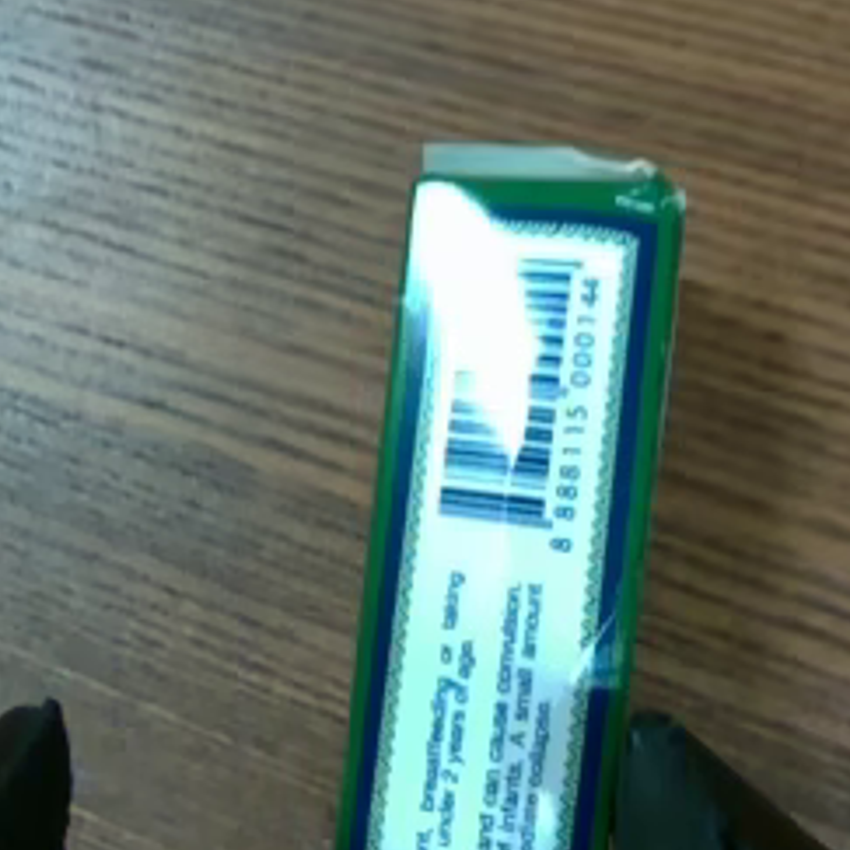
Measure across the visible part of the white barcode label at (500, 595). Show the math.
Physical span ≈ 1.7 cm
Opposite edges: (395, 587), (601, 604)
Apparent span = √((601 - 395)² + (604 - 587)²) = 207 px
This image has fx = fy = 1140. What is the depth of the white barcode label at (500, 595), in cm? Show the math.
Distance = focal length × physical span / apparent span = 1140 × 1.7 / 207 = 9.4 cm
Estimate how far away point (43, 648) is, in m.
0.14
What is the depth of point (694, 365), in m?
0.13
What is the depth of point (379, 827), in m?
0.10
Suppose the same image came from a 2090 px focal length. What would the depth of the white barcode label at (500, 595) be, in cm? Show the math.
Distance = focal length × physical span / apparent span = 2090 × 1.7 / 207 = 17.2 cm
